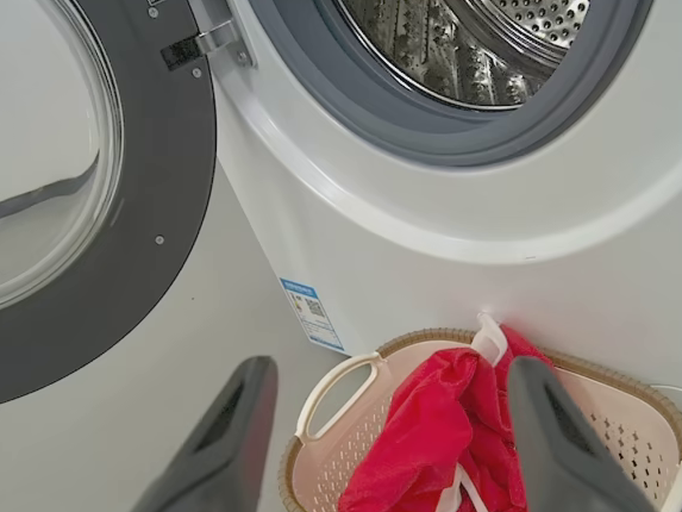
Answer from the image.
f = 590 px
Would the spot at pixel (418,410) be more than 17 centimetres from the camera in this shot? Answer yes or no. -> yes
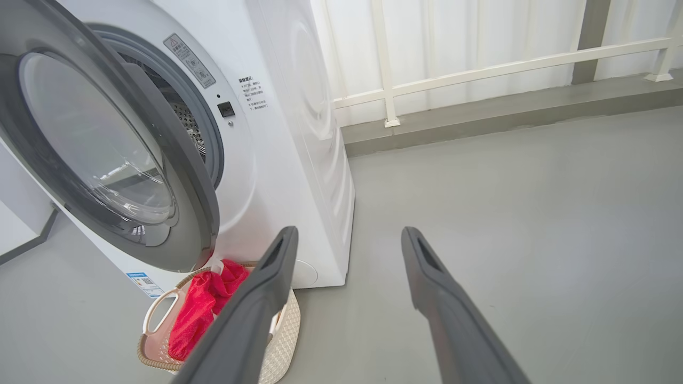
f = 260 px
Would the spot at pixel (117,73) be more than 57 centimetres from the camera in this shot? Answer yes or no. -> no
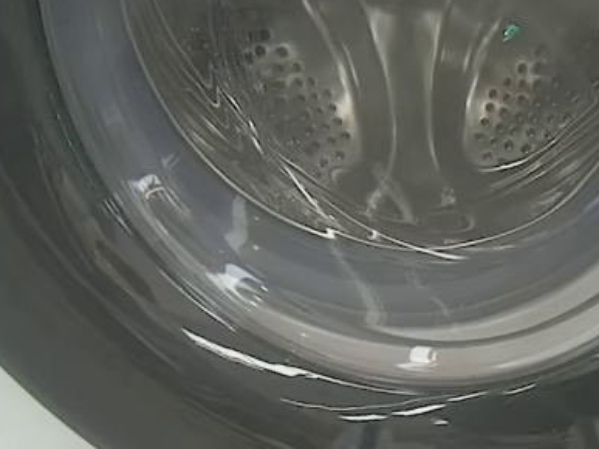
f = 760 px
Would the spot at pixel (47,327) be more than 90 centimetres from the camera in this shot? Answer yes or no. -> no
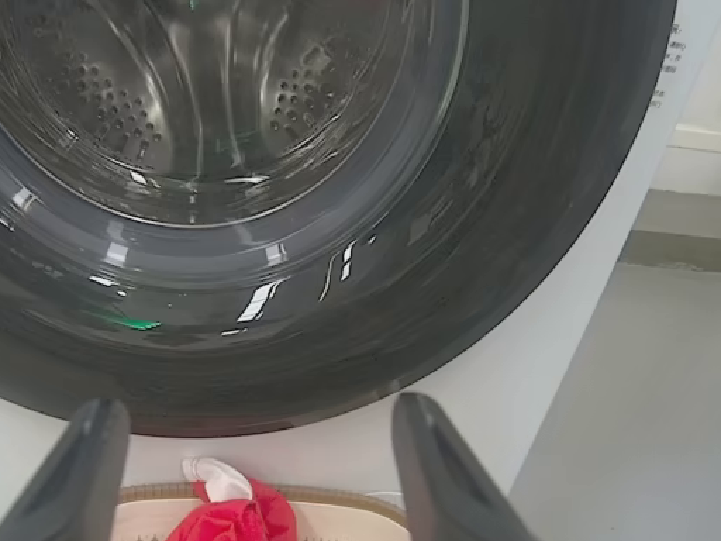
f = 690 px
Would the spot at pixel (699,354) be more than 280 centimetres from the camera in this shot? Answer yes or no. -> no
